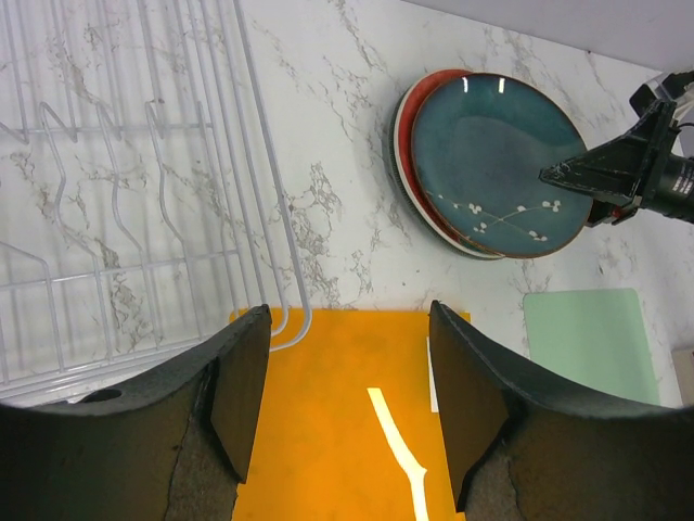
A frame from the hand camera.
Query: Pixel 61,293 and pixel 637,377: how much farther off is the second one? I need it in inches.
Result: About 9.5 inches
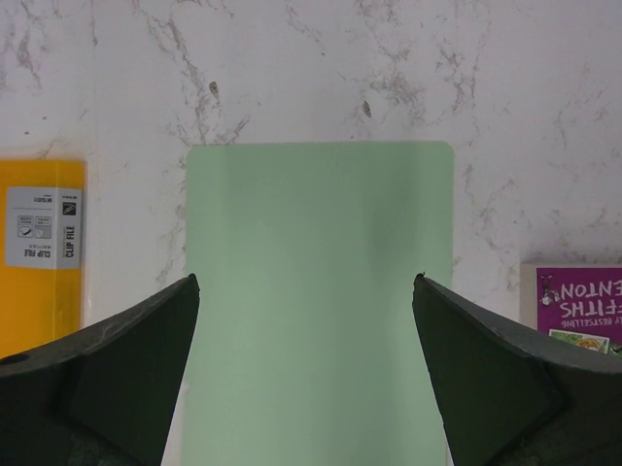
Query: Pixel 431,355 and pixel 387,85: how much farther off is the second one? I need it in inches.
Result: About 6.6 inches
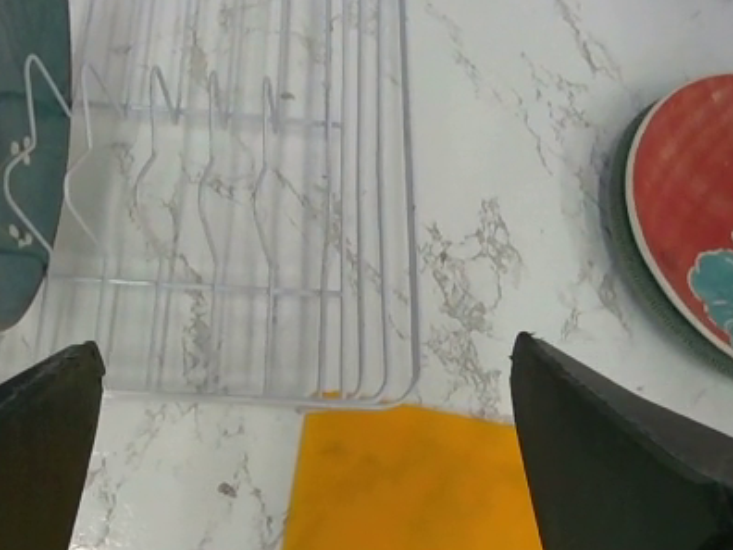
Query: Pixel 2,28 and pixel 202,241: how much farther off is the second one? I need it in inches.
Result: About 4.9 inches
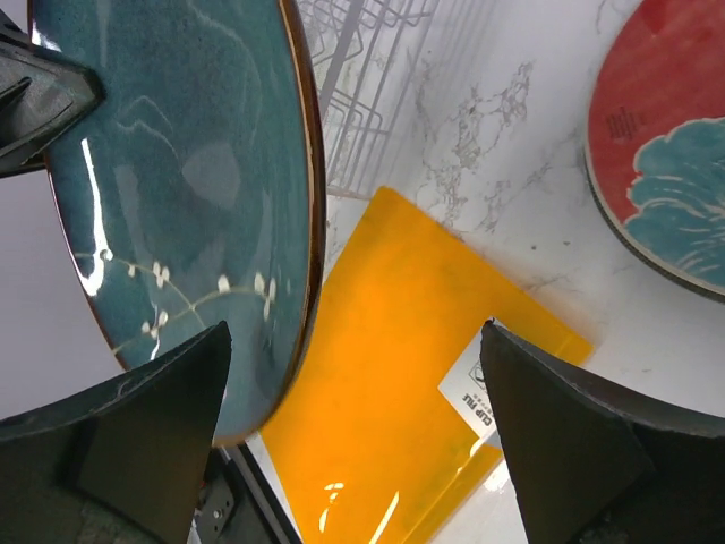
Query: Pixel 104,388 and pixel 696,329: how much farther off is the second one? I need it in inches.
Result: About 5.9 inches
